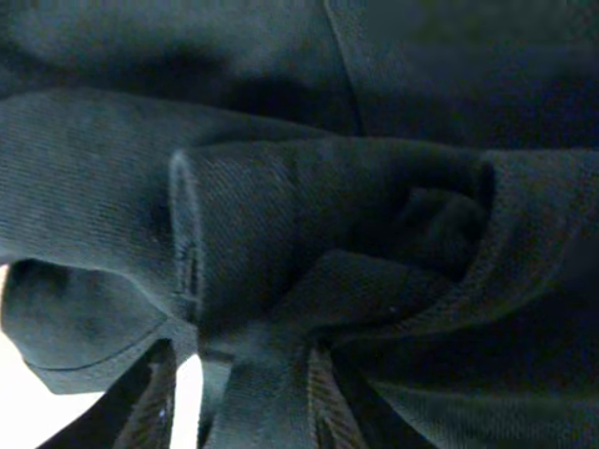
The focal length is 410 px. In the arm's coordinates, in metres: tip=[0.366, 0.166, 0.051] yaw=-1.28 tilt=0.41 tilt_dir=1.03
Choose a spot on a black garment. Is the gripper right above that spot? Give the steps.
Black garment: pixel (323, 182)
Where the gripper would land: (242, 371)
Error right in the picture ≈ 0.019 m
Error up in the picture ≈ 0.045 m
Picture right, in the arm's axes = (cos(yaw), sin(yaw)) = (cos(-1.28), sin(-1.28)) = (0.287, -0.958)
Picture up, in the arm's axes = (-sin(yaw), cos(yaw)) = (0.958, 0.287)
Move = error right * picture right + error up * picture up = 0.019 * (0.287, -0.958) + 0.045 * (0.958, 0.287) = (0.049, -0.005) m
Goal = tip + move = (0.366, 0.166) + (0.049, -0.005) = (0.415, 0.161) m
Distance to move = sqrt(0.049^2 + (-0.005)^2) = 0.049 m
Lined up (within 0.02 m)? 0.049 >= 0.02, so no
